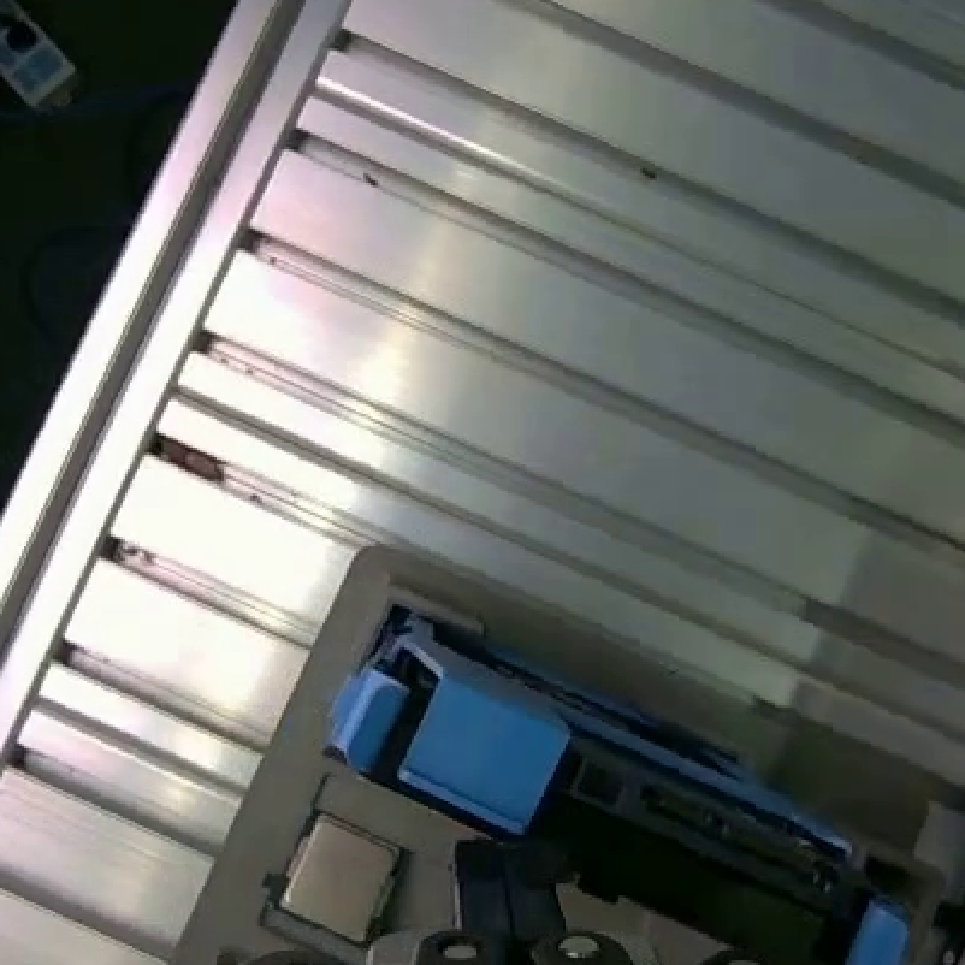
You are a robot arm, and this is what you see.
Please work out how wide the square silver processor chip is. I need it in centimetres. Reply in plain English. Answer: The square silver processor chip is roughly 3.3 cm across.
